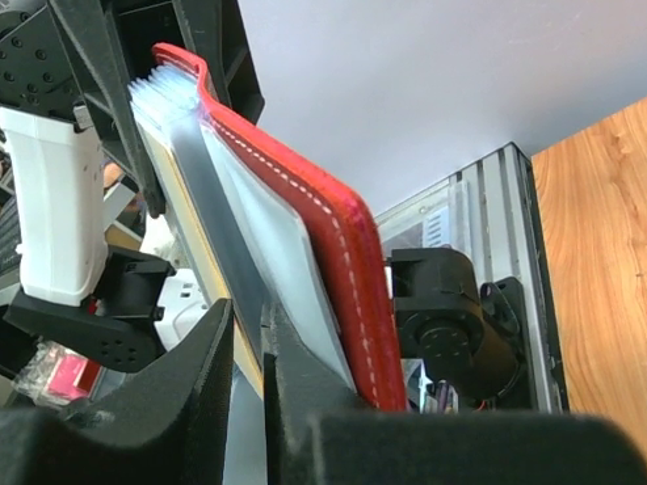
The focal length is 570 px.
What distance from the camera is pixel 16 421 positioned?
3.3 cm

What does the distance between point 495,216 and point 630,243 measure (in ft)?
0.533

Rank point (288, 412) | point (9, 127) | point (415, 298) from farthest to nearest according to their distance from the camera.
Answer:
point (415, 298)
point (9, 127)
point (288, 412)

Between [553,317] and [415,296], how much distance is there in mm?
171

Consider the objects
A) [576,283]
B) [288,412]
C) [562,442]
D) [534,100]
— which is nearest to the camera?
[562,442]

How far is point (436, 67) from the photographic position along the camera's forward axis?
2.127 ft

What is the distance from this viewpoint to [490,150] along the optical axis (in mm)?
719

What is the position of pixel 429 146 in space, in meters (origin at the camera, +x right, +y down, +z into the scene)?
(0.132, -0.122, 0.726)

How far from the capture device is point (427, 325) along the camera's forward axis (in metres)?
0.427

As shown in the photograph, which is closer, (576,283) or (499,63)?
(576,283)

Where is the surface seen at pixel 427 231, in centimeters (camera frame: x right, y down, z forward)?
(12.8, -1.4, 72.3)

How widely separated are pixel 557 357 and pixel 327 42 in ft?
1.329

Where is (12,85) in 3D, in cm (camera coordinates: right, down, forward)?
(-17.7, -9.0, 30.5)

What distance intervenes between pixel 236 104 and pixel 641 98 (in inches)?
22.16

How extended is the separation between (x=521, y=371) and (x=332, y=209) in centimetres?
43.8

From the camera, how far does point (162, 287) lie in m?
0.479

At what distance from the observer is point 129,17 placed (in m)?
0.204

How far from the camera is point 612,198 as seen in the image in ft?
1.807

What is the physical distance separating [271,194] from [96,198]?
0.316 m

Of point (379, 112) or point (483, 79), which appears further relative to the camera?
point (379, 112)

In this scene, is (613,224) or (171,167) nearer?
(171,167)

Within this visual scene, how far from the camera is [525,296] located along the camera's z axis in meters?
0.551

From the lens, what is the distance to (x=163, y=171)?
16.0 cm
